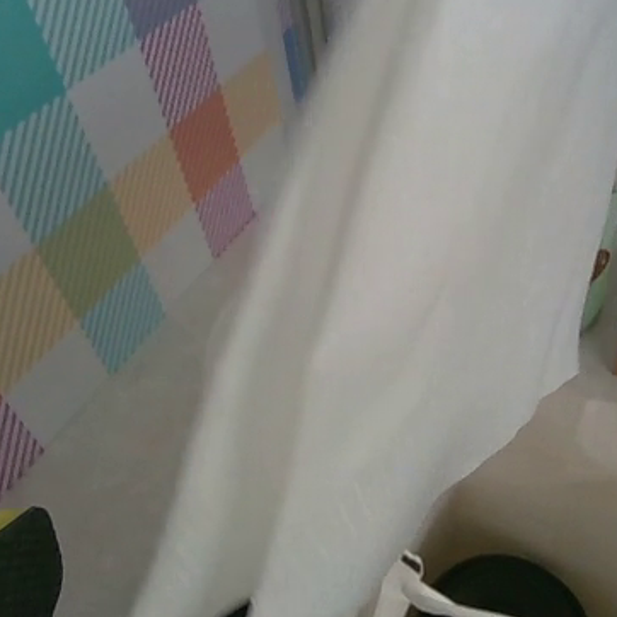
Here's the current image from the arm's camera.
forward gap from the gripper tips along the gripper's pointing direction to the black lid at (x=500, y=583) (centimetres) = 16.9
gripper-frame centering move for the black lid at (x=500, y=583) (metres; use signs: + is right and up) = (0.072, -0.207)
